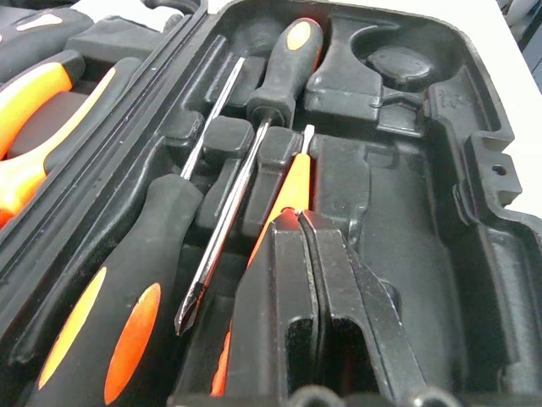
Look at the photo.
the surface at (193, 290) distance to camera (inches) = 3.9
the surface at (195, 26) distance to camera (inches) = 7.2
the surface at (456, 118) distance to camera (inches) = 5.7
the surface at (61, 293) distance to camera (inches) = 3.7
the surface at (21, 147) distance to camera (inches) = 5.3
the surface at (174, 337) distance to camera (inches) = 4.0
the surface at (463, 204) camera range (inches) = 4.6
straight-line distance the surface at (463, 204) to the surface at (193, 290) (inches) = 3.8
